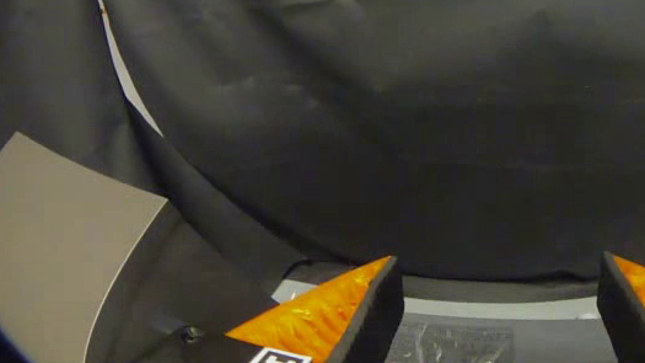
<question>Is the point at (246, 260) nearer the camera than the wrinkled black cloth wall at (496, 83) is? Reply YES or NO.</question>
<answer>NO</answer>
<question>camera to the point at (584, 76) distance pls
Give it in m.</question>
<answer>0.498 metres</answer>
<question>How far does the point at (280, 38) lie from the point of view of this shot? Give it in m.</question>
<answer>0.706 metres</answer>
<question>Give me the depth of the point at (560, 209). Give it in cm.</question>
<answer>72.5 centimetres</answer>
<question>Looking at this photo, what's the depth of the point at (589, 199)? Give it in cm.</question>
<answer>67.7 centimetres</answer>
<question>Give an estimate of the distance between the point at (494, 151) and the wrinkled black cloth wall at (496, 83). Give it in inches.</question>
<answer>6.5 inches</answer>
